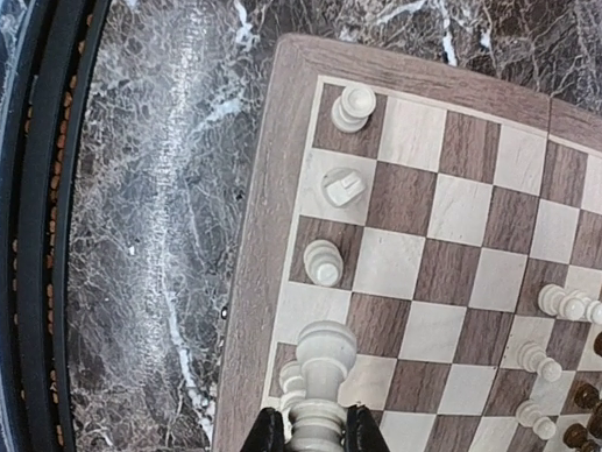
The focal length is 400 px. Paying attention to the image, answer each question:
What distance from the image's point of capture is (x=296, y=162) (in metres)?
0.177

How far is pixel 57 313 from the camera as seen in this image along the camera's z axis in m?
0.208

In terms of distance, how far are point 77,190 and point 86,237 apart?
0.088 feet

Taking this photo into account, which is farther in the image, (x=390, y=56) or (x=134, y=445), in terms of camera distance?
(x=134, y=445)

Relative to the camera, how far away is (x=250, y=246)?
18.1cm

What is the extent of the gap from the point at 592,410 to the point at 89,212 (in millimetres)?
330

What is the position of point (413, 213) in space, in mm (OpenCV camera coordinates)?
(52, -6, 179)

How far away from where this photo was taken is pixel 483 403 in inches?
7.41

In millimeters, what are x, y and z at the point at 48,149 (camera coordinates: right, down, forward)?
(-148, -44, 199)

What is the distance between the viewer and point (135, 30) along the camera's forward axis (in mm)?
193

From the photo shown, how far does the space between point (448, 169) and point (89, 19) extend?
8.58 inches

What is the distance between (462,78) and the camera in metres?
0.172

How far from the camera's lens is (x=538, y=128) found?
0.174 metres

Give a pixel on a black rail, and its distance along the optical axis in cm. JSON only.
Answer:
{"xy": [56, 234], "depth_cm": 20.4}

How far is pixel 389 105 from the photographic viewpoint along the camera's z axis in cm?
17.4

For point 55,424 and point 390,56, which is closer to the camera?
point 390,56

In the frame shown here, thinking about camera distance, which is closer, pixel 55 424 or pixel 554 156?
pixel 554 156

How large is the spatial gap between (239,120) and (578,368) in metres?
0.240
